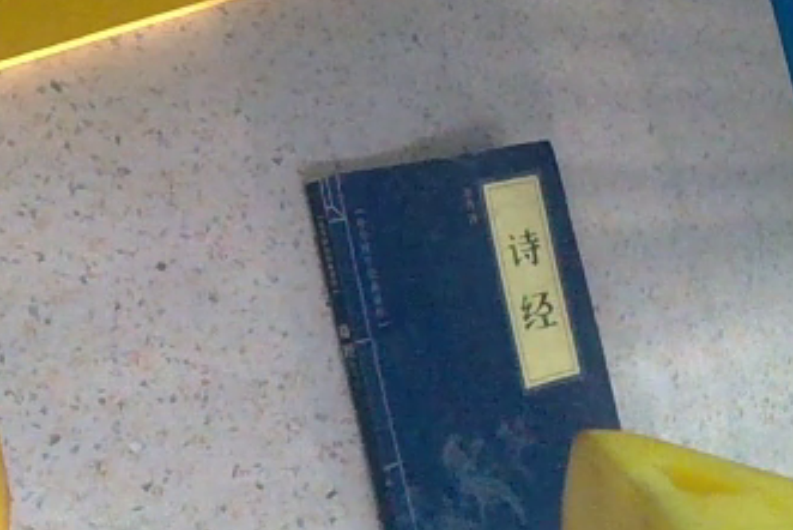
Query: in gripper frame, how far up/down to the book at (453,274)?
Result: down: 16.3 cm
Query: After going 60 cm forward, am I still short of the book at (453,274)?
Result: nope
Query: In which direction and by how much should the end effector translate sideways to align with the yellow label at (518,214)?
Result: right: 10.6 cm
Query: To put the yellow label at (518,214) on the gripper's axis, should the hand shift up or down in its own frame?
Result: down
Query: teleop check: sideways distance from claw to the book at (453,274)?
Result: right: 7.3 cm
